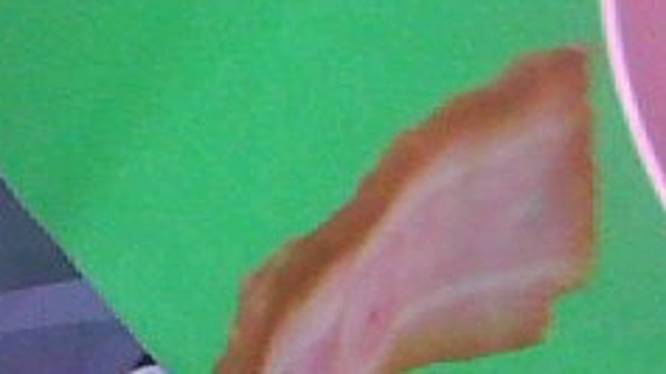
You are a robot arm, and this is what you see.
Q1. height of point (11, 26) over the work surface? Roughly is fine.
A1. 0 centimetres

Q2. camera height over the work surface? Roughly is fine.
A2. 31 centimetres

